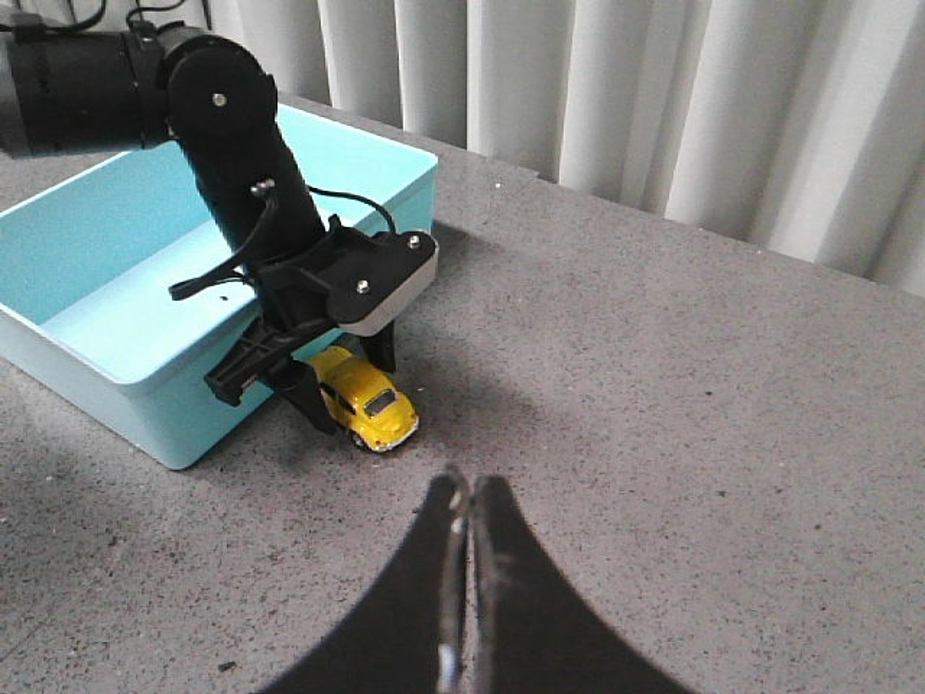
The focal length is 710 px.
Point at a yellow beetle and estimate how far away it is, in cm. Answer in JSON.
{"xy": [377, 415], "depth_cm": 48.7}
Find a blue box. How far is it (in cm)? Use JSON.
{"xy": [94, 249], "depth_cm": 61.9}
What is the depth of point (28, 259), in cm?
57.5
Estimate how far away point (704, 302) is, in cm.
61.4
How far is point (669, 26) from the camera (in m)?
0.631
